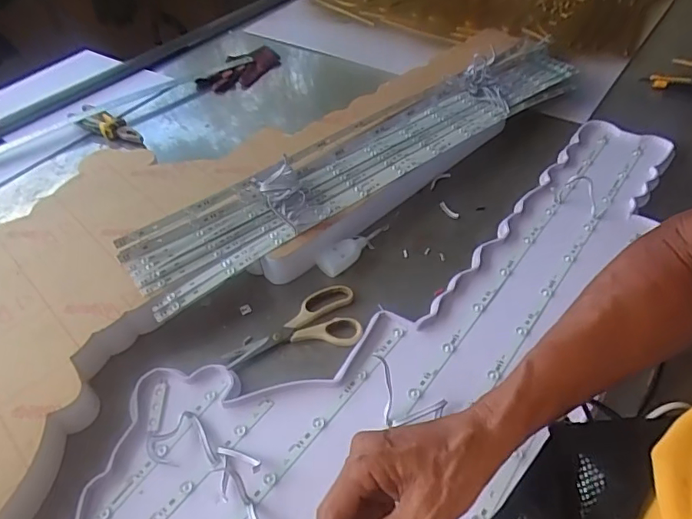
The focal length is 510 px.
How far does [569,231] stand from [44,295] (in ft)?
2.429

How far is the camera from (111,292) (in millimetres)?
660

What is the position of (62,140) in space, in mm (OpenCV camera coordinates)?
(-567, -237, 1013)

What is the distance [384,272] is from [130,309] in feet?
1.131

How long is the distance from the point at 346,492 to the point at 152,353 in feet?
1.383

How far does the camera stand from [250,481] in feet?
1.719

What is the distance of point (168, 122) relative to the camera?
1061 mm

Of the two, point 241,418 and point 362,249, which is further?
point 362,249

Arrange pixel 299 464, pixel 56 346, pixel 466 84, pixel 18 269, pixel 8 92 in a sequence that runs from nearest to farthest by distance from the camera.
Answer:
pixel 299 464
pixel 56 346
pixel 18 269
pixel 466 84
pixel 8 92

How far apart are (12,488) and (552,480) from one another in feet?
1.599

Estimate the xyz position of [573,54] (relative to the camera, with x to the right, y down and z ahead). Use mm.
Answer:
(521, -471, 1187)

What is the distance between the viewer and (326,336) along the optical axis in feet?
2.158

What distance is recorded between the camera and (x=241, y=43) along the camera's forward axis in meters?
1.257

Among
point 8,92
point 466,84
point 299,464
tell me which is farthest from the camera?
point 8,92

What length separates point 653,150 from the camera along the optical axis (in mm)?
906

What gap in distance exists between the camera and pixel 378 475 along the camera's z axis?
0.309 metres

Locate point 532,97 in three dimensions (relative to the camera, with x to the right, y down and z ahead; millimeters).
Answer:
(353, -306, 978)

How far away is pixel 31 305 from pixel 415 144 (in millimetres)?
617

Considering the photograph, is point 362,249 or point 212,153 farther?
point 212,153

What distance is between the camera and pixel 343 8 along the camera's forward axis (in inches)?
56.45

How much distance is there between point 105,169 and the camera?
84.6 cm

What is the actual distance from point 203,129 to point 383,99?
393 mm
